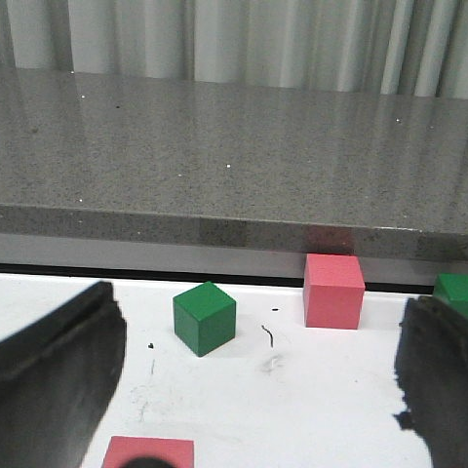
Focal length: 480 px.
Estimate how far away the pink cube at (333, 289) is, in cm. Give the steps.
Actual span ≈ 8.1 cm
Edges: (332, 327), (335, 256)
Span in pixels = √((335 − 332)² + (327 − 256)²) = 71 px
Depth = focal length × actual span / span in pixels = 480 × 8.1 / 71 = 54.8 cm
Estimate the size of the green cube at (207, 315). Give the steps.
Actual span ≈ 7.5 cm
Edges: (175, 332), (235, 302)
Span in pixels = √((235 − 175)² + (332 − 302)²) = 67 px
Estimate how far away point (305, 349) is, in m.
0.518
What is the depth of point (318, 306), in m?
0.533
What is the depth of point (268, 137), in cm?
81.3
